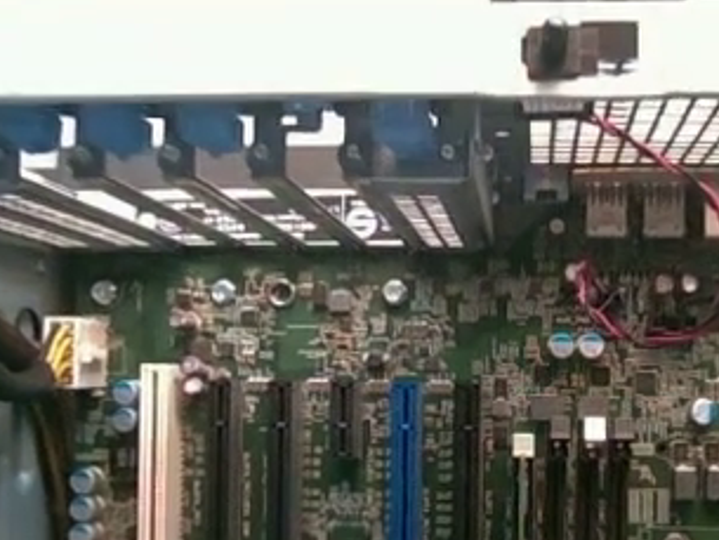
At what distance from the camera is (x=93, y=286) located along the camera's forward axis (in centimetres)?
33.3

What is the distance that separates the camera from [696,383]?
0.291m

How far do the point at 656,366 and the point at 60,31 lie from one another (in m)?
0.203

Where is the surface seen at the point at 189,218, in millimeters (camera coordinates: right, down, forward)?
(-46, -14, 266)

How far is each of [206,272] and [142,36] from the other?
15.9 centimetres

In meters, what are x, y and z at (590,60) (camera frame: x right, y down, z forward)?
(0.040, -0.036, 0.160)

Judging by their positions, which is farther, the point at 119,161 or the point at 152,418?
the point at 152,418

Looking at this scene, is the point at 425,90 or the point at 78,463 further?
the point at 78,463

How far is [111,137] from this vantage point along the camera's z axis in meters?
0.212

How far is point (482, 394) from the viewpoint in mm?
303

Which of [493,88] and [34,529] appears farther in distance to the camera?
[34,529]

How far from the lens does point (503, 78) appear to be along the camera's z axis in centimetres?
16.2

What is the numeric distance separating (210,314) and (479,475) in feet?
0.349

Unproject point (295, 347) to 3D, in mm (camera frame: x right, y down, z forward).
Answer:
(-21, 27, 317)

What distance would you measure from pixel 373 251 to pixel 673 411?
0.112 meters

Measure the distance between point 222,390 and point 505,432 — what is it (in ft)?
0.310

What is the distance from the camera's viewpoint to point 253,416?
31.7cm

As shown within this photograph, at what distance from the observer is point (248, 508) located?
313 millimetres

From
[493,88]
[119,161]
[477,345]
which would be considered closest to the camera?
[493,88]

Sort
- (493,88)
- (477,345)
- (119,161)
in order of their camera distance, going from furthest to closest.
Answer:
(477,345) > (119,161) > (493,88)

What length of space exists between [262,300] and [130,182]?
0.339 ft

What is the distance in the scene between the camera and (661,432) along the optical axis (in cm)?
29.1

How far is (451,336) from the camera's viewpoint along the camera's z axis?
1.011 ft
